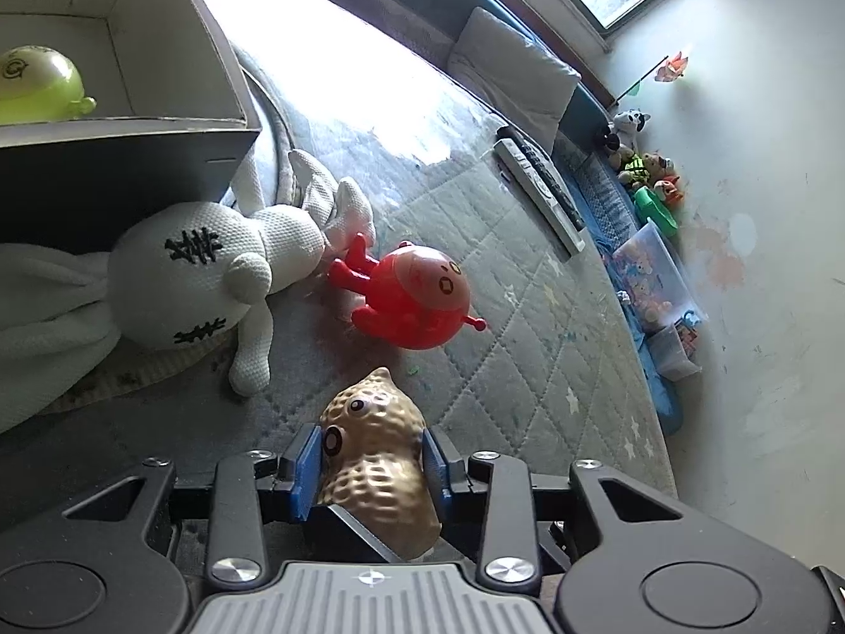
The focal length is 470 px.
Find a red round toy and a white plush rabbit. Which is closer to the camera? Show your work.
Red round toy: pixel (412, 295), depth ~ 20.8 cm
White plush rabbit: pixel (169, 282), depth ~ 13.1 cm
Depths: 13.1 < 20.8
Answer: white plush rabbit
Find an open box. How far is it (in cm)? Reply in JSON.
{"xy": [169, 36], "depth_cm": 17.5}
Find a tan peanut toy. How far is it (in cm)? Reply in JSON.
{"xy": [377, 466], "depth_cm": 14.9}
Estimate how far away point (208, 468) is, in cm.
15.4
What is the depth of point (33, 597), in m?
0.044
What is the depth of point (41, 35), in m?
0.178
